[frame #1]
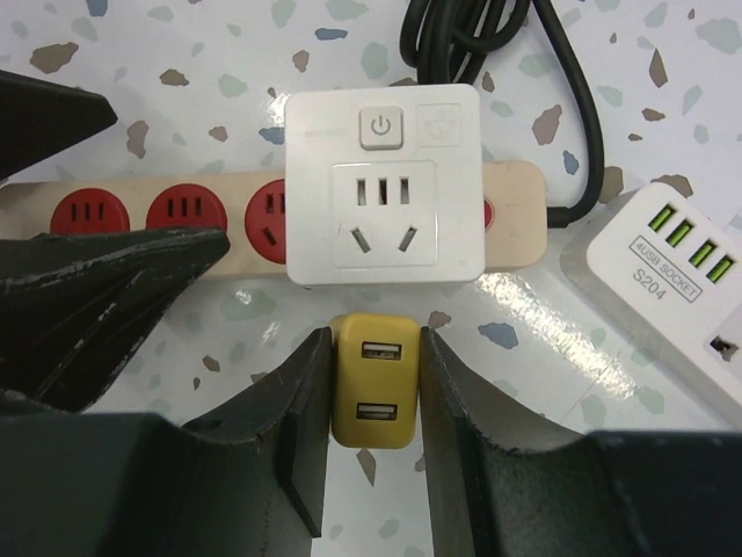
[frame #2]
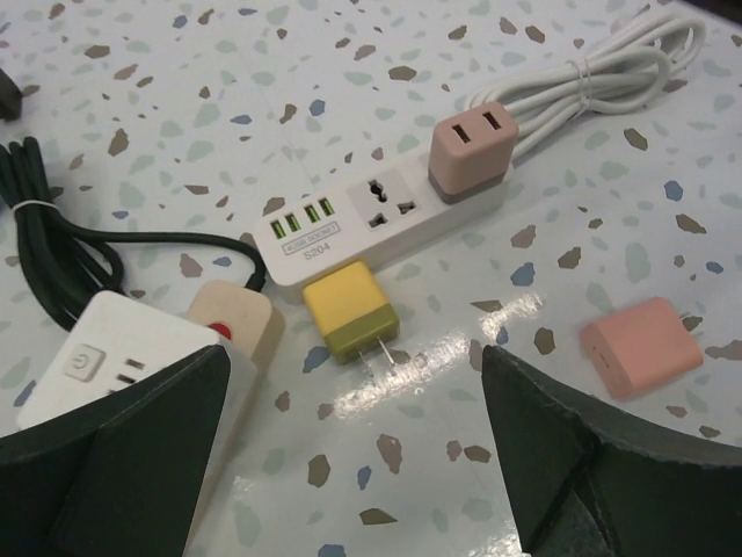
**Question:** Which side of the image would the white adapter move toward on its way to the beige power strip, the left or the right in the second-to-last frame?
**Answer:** Right.

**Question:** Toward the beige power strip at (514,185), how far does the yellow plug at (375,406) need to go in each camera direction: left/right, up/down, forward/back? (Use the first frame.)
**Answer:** Right 5.8 centimetres; up 7.8 centimetres; forward 5.6 centimetres.

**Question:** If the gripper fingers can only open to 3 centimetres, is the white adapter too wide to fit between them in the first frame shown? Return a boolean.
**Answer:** True

